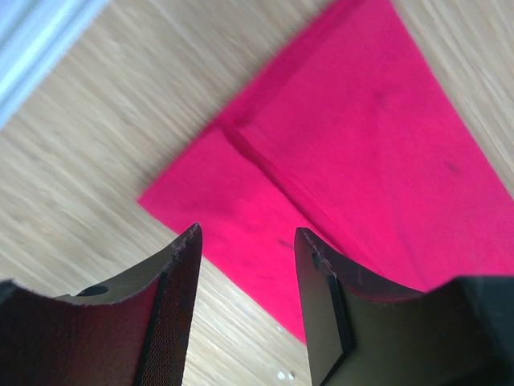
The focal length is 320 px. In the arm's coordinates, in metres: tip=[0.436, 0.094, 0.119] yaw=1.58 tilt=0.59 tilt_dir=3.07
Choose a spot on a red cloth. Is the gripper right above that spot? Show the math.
Red cloth: at (345, 142)
Where the gripper would land: (245, 181)
Gap right in the image: about 0.076 m
Gap up in the image: about 0.029 m
Image right, in the arm's axes = (cos(yaw), sin(yaw)) = (cos(1.58), sin(1.58)) = (-0.009, 1.000)
Image up, in the arm's axes = (-sin(yaw), cos(yaw)) = (-1.000, -0.009)
Move = gap right * image right + gap up * image up = 0.076 * (-0.009, 1.000) + 0.029 * (-1.000, -0.009) = (-0.030, 0.076) m
Goal = tip + move = (0.436, 0.094) + (-0.030, 0.076) = (0.406, 0.170) m
Distance to move = sqrt((-0.030)^2 + 0.076^2) = 0.082 m
Lined up (within 0.02 m)? 0.082 >= 0.02, so no
